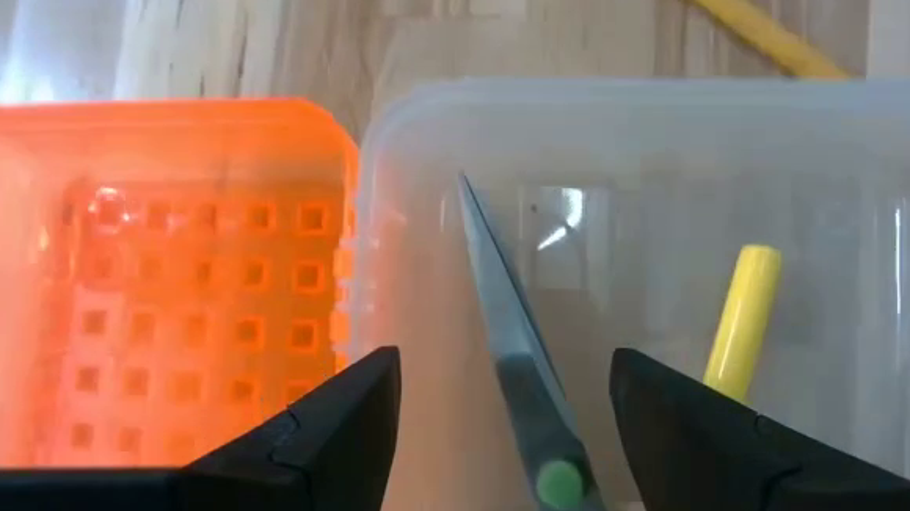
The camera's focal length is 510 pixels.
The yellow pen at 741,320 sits 5.9 cm from the gripper's fingertips.
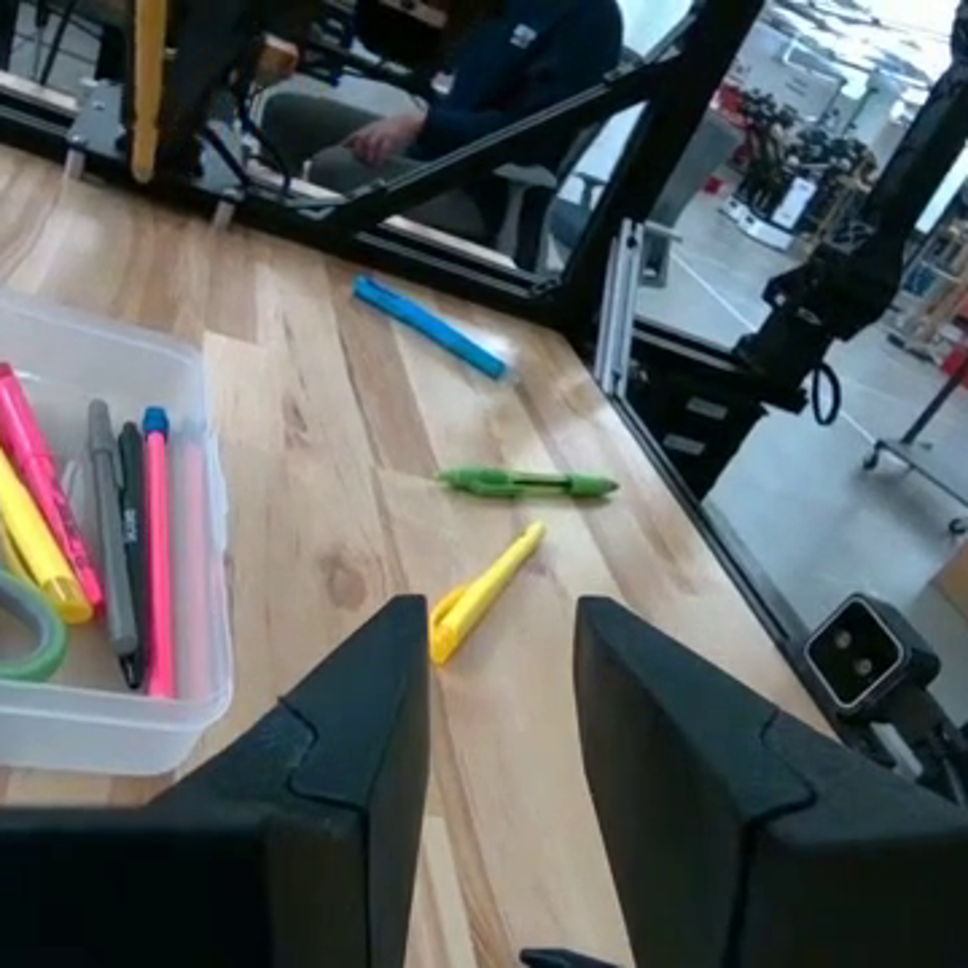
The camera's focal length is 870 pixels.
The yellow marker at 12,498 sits 24.8 cm from the gripper's fingertips.
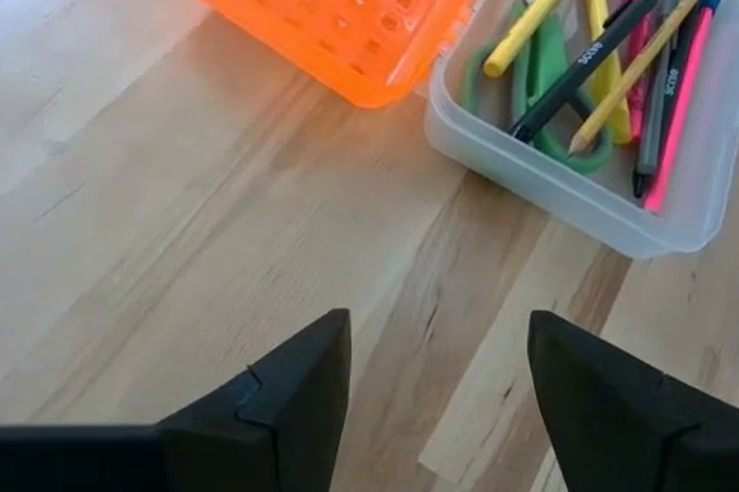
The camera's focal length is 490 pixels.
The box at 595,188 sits 10.8 cm from the gripper's fingertips.
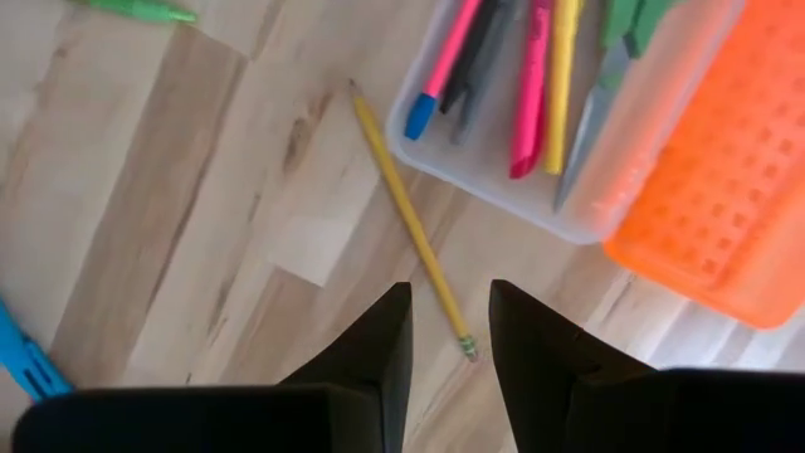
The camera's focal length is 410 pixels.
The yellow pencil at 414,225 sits 13.8 cm from the gripper's fingertips.
